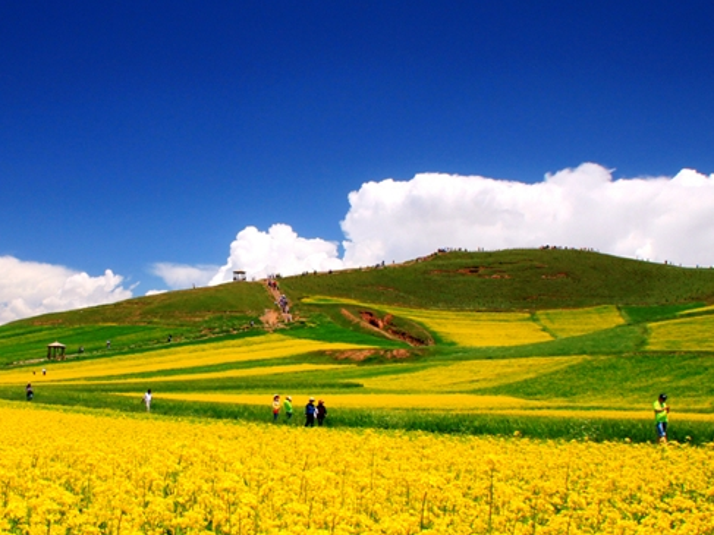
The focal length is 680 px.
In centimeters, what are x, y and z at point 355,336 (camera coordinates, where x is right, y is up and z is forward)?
(-50, -774, 7549)

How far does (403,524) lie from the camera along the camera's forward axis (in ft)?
23.5

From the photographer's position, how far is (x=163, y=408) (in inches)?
1313

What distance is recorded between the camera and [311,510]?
8.19 metres

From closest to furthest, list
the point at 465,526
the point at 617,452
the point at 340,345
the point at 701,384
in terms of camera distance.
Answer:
the point at 465,526 → the point at 617,452 → the point at 701,384 → the point at 340,345

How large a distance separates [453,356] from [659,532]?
49.8 m

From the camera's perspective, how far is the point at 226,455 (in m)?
13.4

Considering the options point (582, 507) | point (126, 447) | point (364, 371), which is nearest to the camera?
point (582, 507)

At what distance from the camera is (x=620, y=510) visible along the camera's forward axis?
11113 millimetres

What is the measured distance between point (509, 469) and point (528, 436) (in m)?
11.5

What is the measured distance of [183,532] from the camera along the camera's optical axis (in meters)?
7.83

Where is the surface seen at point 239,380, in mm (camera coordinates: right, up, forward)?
(-8463, -8131, 47544)

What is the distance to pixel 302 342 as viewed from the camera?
231 ft

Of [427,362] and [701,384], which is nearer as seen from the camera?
[701,384]

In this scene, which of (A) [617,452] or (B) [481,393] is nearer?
(A) [617,452]

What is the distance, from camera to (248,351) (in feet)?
215

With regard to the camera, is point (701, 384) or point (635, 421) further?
point (701, 384)

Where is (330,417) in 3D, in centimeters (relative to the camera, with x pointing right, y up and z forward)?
(-129, -668, 3016)

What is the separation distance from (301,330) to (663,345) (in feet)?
129

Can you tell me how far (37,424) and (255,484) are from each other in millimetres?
14287

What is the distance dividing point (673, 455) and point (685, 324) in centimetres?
4766

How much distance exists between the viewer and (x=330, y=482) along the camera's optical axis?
10047 mm

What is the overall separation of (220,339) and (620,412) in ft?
172
